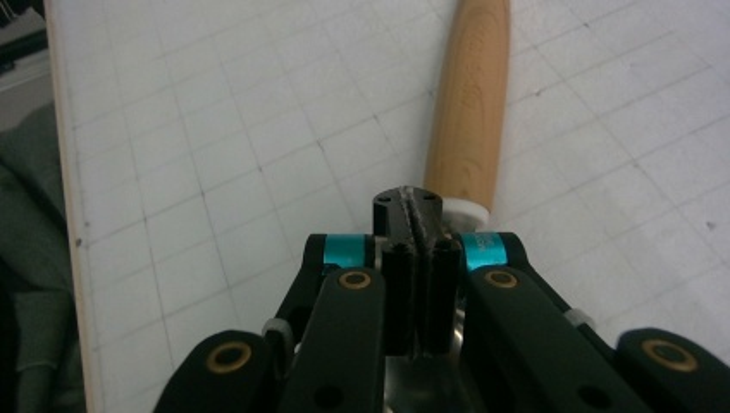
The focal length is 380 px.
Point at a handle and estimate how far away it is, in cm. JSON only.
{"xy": [469, 104], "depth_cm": 12.1}
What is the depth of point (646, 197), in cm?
12.1
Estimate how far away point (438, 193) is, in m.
0.11
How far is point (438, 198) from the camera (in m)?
0.09
